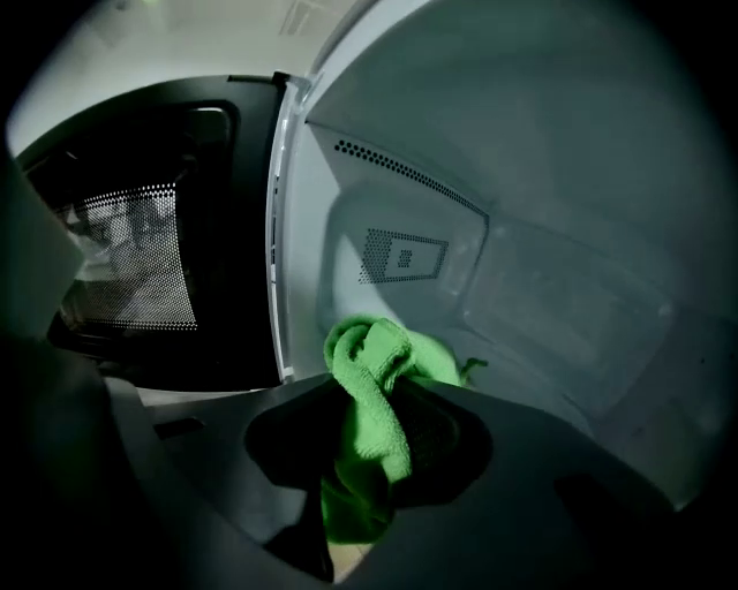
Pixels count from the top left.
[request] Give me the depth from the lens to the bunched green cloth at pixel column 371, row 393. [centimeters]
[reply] I'd estimate 7.8 centimeters.
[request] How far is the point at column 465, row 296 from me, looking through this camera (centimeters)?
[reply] Maybe 26.2 centimeters.
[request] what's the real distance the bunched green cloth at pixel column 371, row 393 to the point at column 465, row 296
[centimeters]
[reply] Roughly 24.2 centimeters in a straight line.
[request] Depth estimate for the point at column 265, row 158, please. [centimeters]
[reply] I'd estimate 7.4 centimeters.
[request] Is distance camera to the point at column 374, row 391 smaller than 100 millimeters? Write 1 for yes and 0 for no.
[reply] 1
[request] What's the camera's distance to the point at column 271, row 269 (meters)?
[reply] That's 0.105 meters.
